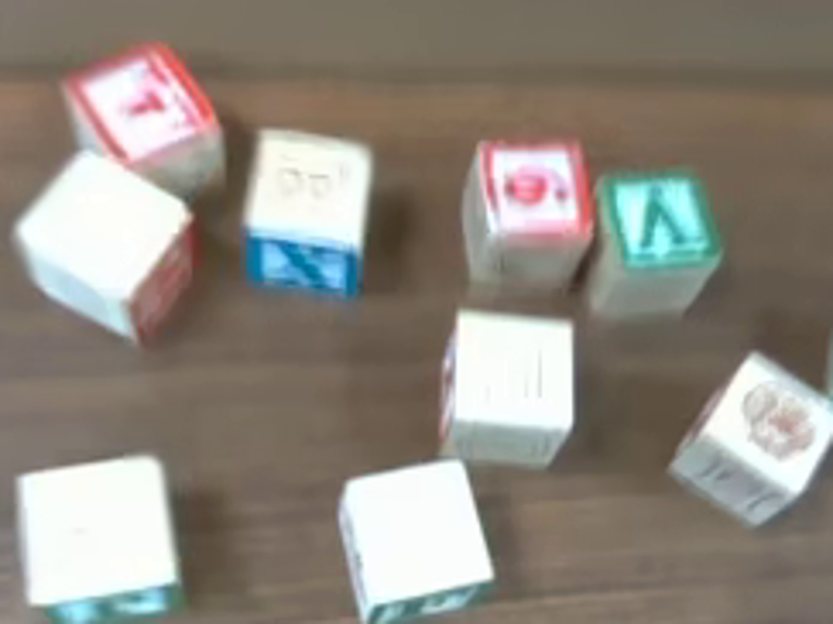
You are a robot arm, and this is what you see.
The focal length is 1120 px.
Sorting detections by x descending, would the cat cube seen at (x=762, y=433) come before or after an object sitting exactly at the image centre?
1. after 2. before
Answer:
2. before
Would pulling the cat cube seen at (x=762, y=433) to the right bring it closer to the centre of the photo?
1. yes 2. no
Answer:
2. no
